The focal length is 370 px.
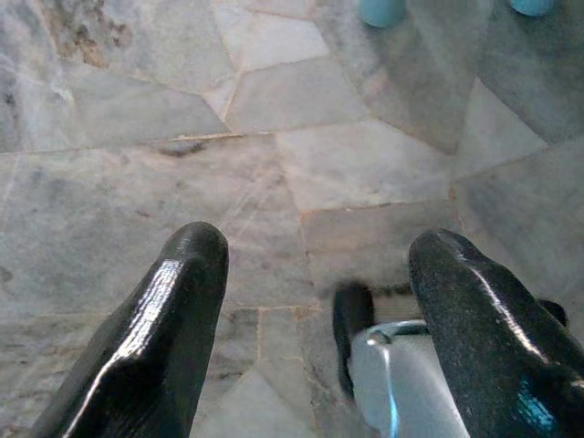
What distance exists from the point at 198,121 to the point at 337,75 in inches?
10.95

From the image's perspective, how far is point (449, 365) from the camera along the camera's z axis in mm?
81

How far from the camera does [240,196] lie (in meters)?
0.69

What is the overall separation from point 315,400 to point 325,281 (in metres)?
0.21

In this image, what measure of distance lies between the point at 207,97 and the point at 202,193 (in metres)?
0.19

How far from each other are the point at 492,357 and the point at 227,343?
2.171 feet

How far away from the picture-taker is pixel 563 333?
0.06 meters

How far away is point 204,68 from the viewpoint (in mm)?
719

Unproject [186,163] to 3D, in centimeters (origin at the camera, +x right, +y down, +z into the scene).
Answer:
(-20.9, -10.6, 70.6)

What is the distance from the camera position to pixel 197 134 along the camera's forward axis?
70.9 cm

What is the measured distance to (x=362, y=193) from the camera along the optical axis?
0.68m

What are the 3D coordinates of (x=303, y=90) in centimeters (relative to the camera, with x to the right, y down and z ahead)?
(1.3, -24.3, 70.1)

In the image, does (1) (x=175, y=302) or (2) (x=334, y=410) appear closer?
(1) (x=175, y=302)

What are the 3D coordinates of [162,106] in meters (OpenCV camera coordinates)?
(-0.260, -0.220, 0.720)

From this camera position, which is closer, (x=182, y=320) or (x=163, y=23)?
(x=182, y=320)

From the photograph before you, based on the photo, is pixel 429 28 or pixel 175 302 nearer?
pixel 175 302

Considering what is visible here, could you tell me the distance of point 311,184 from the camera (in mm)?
686

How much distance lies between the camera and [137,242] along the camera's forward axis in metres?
0.70

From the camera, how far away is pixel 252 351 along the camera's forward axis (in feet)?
2.20

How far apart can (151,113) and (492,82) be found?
64.5 cm

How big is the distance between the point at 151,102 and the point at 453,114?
57.6cm
